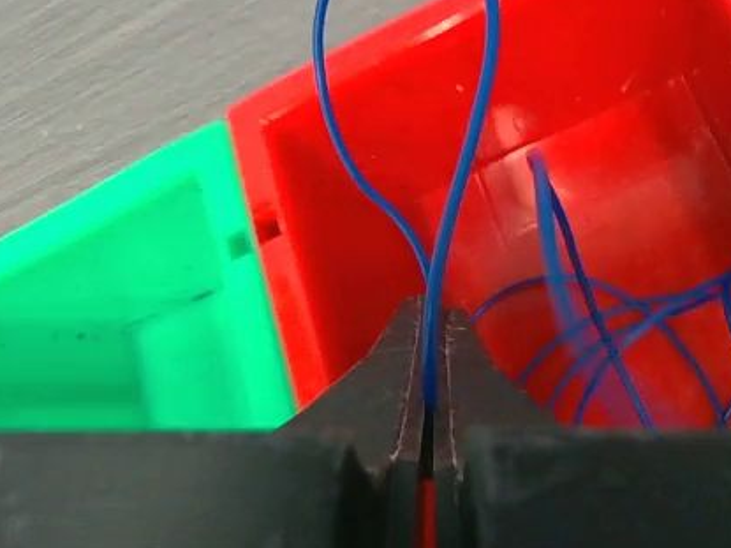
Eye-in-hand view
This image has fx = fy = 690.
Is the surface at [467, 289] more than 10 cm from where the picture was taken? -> Yep.
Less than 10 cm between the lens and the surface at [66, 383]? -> Nope.
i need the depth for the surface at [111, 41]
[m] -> About 0.315 m.
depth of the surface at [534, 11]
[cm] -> About 15.0 cm.
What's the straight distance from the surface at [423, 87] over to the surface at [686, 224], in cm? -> About 8.6 cm.
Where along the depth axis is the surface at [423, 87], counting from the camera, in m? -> About 0.169 m.
